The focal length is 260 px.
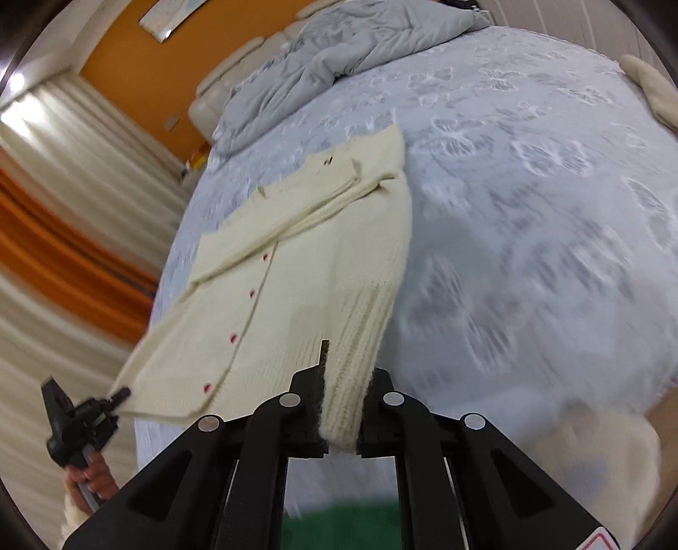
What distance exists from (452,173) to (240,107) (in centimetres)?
127.2

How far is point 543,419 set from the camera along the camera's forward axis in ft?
0.50

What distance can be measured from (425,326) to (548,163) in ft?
0.94

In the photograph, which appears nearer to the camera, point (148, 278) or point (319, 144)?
point (319, 144)

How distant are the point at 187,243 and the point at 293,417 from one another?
88.0 centimetres

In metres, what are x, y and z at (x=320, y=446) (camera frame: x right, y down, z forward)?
(-0.006, 0.051, 0.070)

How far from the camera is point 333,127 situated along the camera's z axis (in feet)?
2.00

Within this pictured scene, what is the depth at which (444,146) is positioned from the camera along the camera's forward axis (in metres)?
0.36

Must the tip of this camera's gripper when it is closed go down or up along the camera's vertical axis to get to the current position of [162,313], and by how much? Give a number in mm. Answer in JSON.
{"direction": "down", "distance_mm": 49}

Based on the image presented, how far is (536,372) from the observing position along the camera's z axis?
0.574ft

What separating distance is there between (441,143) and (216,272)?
1.493 ft

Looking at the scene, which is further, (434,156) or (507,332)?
(434,156)

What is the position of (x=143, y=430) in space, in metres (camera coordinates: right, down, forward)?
(-0.456, 0.340, 0.408)

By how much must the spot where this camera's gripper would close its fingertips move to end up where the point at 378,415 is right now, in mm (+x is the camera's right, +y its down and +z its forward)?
(12, 7, -50)

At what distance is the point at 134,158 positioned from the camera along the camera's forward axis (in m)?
1.43

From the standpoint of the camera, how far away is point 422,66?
1.920ft

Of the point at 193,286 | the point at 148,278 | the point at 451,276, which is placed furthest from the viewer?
the point at 148,278

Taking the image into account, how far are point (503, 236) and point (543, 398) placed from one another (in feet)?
0.57

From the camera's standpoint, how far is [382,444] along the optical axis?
2.69 inches

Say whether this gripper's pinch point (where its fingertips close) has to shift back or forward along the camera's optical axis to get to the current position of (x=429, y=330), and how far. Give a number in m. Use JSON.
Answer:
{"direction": "forward", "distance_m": 0.121}

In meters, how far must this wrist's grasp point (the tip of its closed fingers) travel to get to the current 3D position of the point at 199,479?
0.09

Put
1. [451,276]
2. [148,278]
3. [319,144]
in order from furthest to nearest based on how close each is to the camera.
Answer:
[148,278] → [319,144] → [451,276]

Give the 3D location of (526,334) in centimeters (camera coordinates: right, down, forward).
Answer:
(17.1, 4.6, 19.4)

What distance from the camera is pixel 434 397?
217mm

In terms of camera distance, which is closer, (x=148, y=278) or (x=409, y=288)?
(x=409, y=288)

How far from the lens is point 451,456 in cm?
6.5

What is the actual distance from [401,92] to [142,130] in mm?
2352
